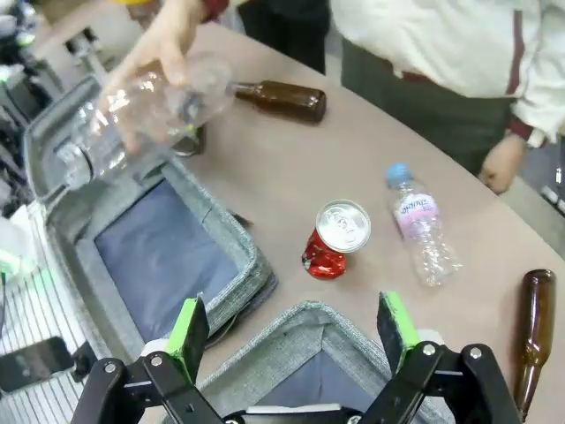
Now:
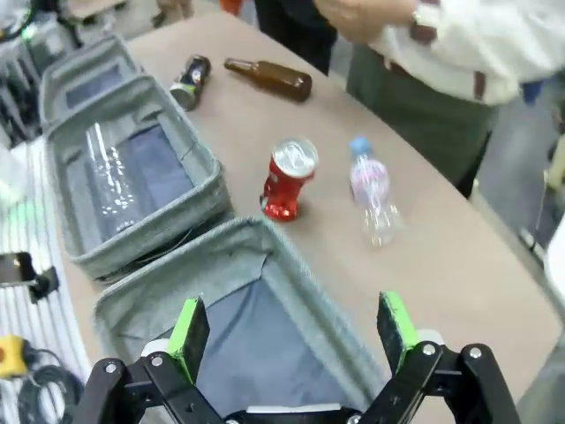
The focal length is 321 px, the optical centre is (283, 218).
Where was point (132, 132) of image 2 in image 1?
[138, 194]
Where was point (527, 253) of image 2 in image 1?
[551, 208]
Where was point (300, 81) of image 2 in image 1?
[314, 100]
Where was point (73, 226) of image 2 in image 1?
[104, 325]
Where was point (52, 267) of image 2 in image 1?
[86, 341]
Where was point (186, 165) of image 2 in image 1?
[209, 228]
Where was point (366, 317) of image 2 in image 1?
hidden
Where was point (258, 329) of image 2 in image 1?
[328, 402]
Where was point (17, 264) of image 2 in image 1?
[52, 353]
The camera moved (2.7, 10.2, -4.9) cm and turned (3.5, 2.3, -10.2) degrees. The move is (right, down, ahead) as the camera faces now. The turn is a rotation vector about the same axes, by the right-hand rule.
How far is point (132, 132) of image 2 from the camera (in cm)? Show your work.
Same point in image 1: (138, 194)
Lens distortion: too large to triangulate
Depth by eye ≈ 51.8 cm
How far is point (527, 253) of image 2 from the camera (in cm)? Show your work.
Same point in image 1: (551, 208)
Lens distortion: too large to triangulate
Depth by eye ≈ 130.8 cm
